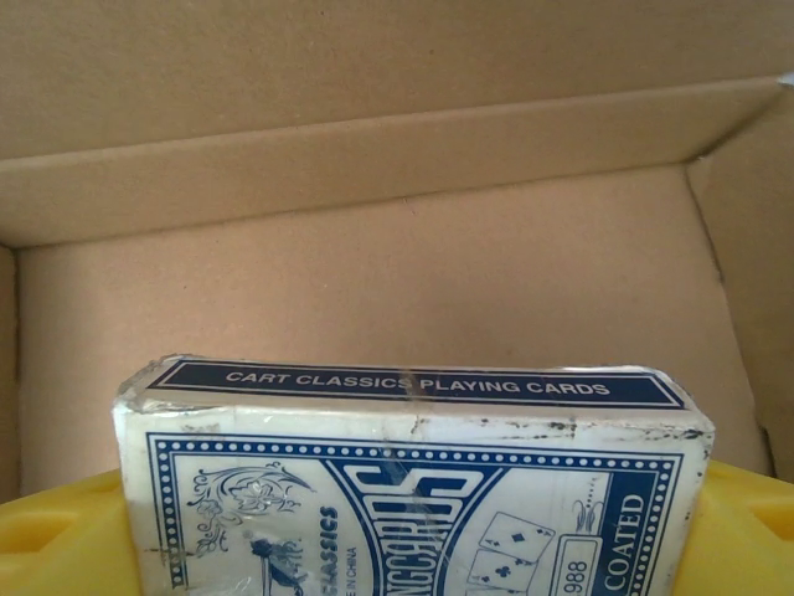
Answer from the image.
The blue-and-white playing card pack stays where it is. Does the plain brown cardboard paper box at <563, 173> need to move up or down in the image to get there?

down

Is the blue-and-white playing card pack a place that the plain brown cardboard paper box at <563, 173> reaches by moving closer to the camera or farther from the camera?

closer

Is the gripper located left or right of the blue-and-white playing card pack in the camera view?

right

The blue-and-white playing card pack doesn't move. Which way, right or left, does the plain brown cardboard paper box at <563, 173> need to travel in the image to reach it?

left

